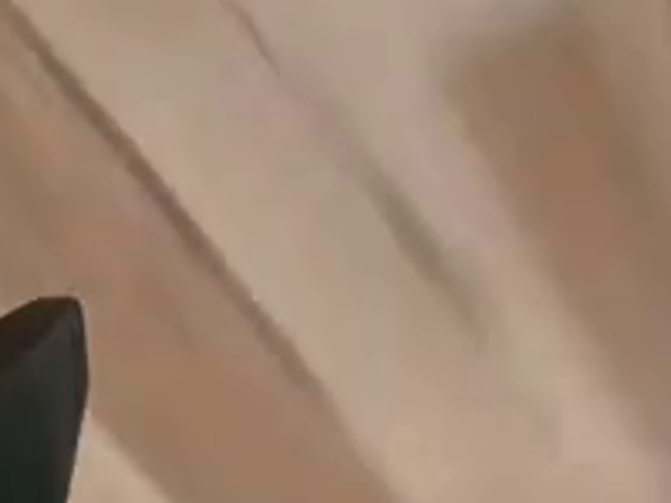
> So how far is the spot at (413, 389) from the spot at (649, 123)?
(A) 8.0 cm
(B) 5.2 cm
A
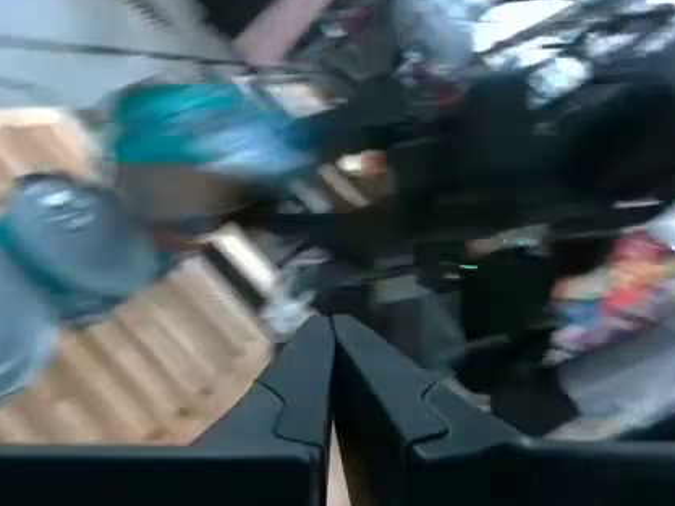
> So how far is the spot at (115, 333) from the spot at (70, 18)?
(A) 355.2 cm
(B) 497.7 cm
A
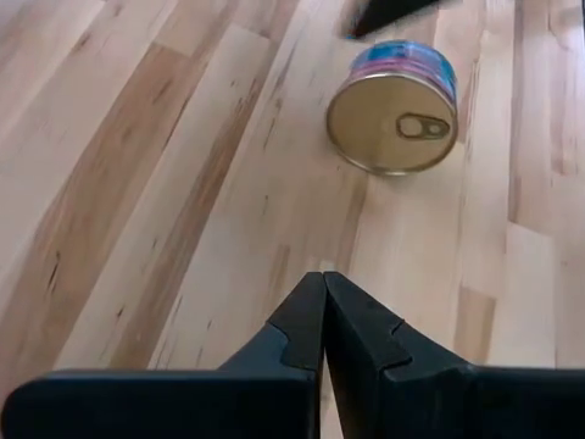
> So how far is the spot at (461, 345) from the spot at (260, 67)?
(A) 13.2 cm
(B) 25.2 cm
B
